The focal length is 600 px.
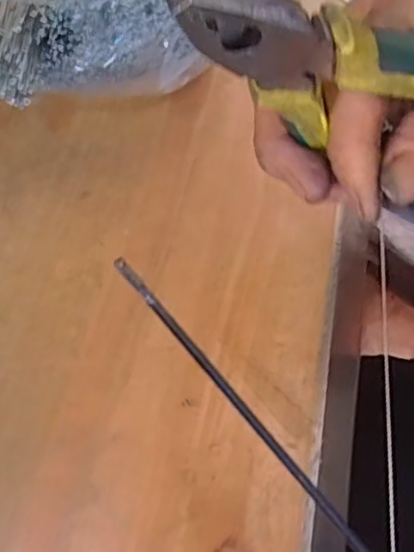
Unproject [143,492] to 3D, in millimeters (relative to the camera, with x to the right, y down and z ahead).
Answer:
(-25, 83, 241)

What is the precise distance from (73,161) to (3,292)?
81 mm

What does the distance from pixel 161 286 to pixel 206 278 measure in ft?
0.072

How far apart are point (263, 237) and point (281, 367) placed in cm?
6.5

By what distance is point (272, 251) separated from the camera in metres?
0.297

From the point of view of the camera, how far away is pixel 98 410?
25.4 centimetres

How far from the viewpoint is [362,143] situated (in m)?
0.181

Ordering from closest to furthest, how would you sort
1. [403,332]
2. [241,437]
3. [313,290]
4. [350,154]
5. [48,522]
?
[350,154] → [48,522] → [241,437] → [313,290] → [403,332]

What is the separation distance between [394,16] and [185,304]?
0.153m

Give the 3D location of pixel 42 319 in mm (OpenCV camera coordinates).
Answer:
(-76, 20, 273)

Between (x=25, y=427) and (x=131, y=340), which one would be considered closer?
(x=25, y=427)

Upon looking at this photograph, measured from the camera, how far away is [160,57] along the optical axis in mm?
306

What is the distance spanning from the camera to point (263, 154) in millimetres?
200

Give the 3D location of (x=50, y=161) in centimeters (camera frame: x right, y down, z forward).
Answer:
(-8.5, -6.2, 31.3)

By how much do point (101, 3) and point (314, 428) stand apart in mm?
217

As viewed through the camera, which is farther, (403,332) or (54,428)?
(403,332)

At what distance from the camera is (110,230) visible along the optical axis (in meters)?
0.296

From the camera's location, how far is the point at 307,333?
27.8 cm

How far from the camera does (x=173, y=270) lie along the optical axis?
0.289m

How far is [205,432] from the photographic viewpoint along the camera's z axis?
257 millimetres

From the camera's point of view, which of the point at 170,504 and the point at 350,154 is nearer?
the point at 350,154

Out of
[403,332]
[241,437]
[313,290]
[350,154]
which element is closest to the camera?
[350,154]

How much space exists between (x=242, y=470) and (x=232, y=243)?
10.4 centimetres
